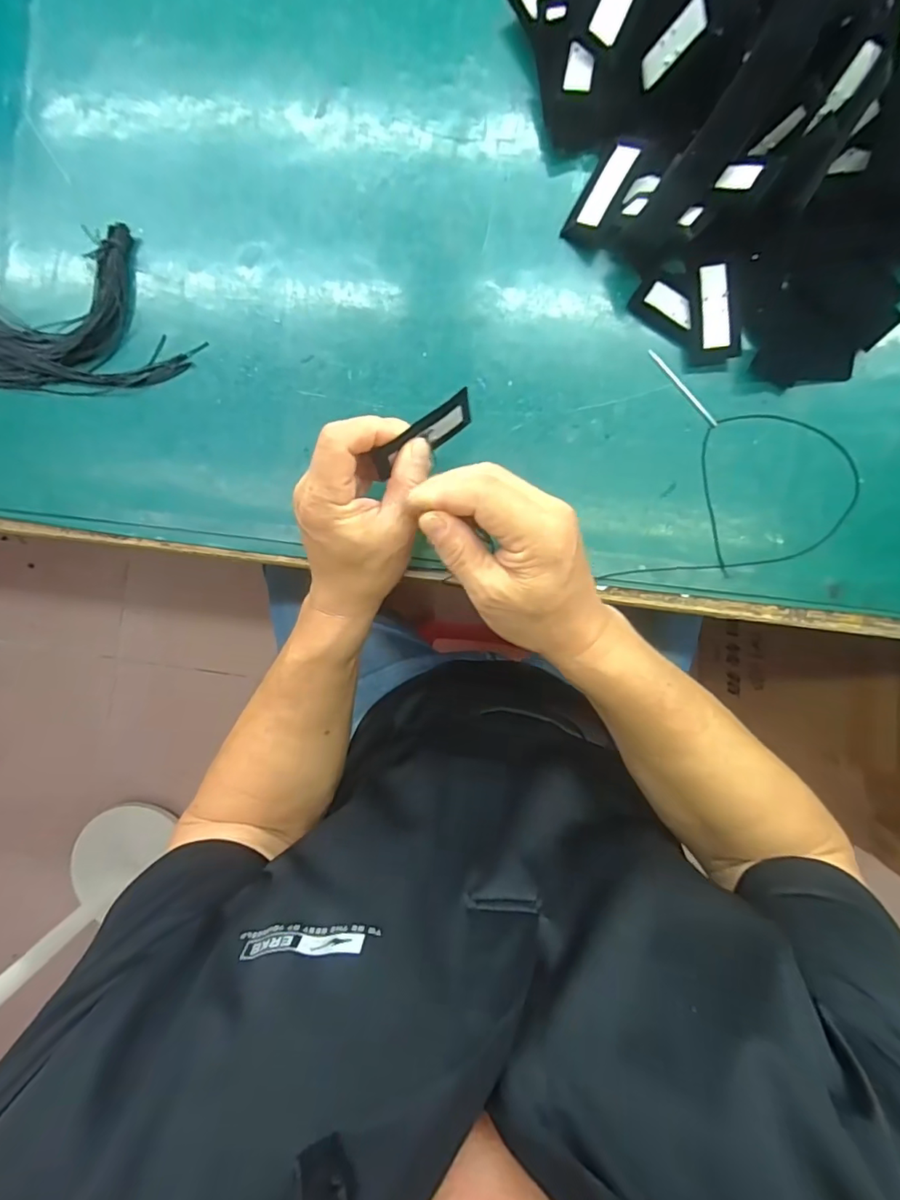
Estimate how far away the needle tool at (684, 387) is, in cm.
38.1
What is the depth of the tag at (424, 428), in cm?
32.9
